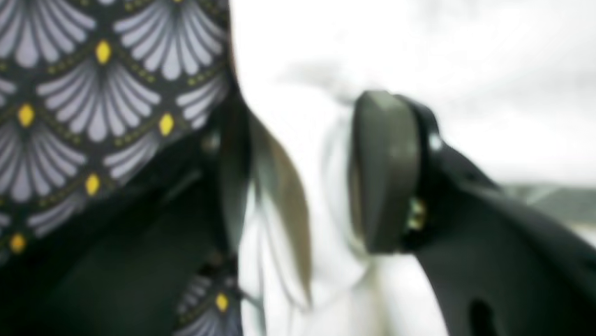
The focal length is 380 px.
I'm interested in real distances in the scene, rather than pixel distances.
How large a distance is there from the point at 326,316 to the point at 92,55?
0.10 metres

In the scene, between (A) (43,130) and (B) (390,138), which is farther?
(A) (43,130)

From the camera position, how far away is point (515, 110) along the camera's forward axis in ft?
0.38

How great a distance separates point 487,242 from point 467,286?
0.039ft

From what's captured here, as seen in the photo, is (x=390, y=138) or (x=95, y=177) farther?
(x=95, y=177)

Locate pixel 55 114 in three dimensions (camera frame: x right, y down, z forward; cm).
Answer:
(-7.0, -1.6, 11.1)

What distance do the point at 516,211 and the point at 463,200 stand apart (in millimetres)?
10

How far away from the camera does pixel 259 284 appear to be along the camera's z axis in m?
0.12

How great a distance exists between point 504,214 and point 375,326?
0.217 feet

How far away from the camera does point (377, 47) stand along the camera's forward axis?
0.364ft

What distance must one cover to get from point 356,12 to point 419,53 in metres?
0.02

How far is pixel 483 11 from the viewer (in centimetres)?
11.1

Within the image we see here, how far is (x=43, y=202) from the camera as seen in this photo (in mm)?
116

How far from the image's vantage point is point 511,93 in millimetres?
116

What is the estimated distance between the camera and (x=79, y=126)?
0.11m

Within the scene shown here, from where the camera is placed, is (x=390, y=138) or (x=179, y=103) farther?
(x=179, y=103)

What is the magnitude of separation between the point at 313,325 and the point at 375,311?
20 millimetres

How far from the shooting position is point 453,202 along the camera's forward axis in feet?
0.26

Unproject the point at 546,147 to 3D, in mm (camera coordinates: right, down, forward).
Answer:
(79, -7, 117)

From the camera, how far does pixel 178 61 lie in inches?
4.36

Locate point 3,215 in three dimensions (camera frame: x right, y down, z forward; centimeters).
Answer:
(-8.7, 1.4, 11.6)
